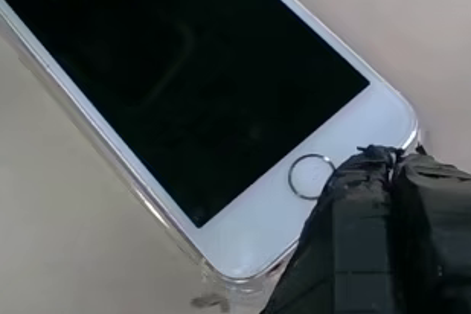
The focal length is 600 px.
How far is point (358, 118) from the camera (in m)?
0.14
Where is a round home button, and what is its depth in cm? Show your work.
Position in the image: (310, 173)
Edges: (297, 196), (320, 154)
Apparent span = √((320 − 297)² + (196 − 154)²) = 48 px
Physical span ≈ 1.0 cm
Distance from the camera = focal length × physical span ÷ apparent span = 600 × 1.0 ÷ 48 = 12.5 cm
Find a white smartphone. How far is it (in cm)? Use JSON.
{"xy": [208, 84], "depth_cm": 14.0}
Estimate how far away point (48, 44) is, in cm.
14.2
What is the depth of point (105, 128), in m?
0.14
